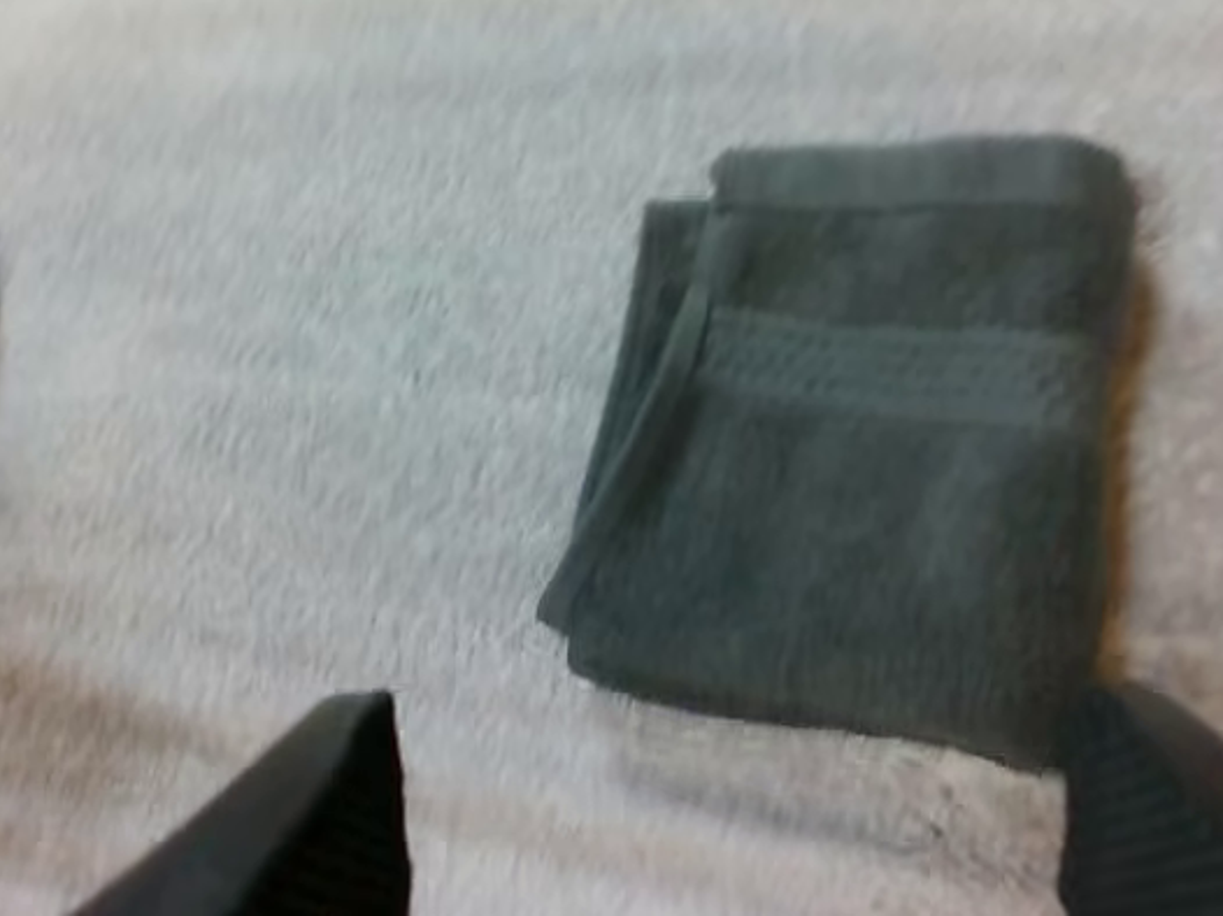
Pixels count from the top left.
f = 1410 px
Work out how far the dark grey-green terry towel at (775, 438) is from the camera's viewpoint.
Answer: 36.7 centimetres.
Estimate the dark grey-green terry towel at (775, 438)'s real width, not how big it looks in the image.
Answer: About 13.5 centimetres, judging by the image.
